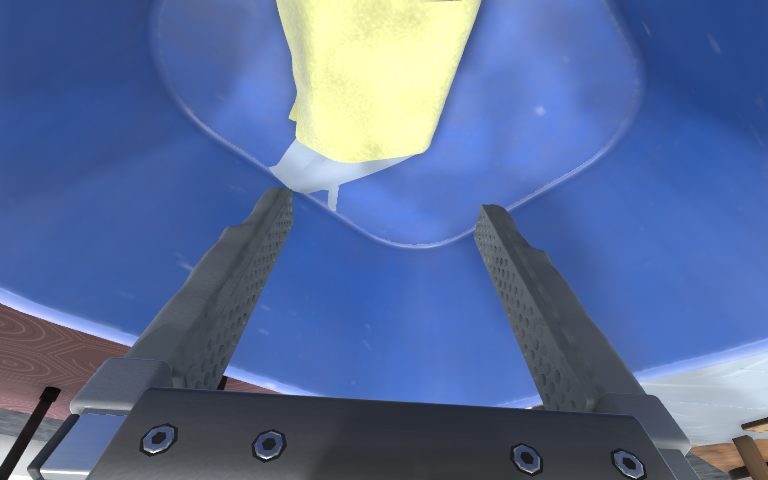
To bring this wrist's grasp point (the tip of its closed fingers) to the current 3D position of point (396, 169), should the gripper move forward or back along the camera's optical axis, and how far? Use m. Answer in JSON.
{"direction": "forward", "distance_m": 0.130}

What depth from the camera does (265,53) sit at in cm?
23.3

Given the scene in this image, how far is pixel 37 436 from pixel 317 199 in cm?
129.3

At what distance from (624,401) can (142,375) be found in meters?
0.094

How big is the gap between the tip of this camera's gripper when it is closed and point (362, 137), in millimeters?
91

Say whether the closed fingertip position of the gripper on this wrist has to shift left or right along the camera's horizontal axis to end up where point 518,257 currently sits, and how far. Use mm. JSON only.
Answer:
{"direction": "right", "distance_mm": 44}

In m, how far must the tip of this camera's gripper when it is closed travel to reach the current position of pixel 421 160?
0.135

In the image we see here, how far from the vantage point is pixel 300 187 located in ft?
1.021

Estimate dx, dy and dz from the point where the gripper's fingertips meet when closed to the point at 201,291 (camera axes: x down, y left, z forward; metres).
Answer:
(0.025, 0.047, -0.071)

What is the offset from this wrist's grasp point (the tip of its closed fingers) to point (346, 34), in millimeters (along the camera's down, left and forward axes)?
(-92, 20, 24)

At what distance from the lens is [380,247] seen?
14.22 inches

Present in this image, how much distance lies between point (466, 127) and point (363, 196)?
0.333 ft

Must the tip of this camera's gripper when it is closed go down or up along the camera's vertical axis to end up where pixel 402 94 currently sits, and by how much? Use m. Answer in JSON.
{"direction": "up", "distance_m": 0.074}

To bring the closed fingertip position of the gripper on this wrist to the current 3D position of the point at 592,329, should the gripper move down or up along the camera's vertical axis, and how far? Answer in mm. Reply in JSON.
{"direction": "down", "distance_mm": 34}

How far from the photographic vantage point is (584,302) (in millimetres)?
256

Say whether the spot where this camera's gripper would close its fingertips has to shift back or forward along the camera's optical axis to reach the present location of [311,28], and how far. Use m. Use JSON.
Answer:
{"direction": "forward", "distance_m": 0.019}

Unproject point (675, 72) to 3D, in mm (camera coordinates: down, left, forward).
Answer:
(-89, -155, 203)

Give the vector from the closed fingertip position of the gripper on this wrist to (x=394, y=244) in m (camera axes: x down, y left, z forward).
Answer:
(0.016, -0.009, 0.198)

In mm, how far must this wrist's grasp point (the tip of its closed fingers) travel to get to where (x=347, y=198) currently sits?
161

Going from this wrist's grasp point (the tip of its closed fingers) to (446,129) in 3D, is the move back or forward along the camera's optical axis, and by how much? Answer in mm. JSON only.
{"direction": "forward", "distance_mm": 102}
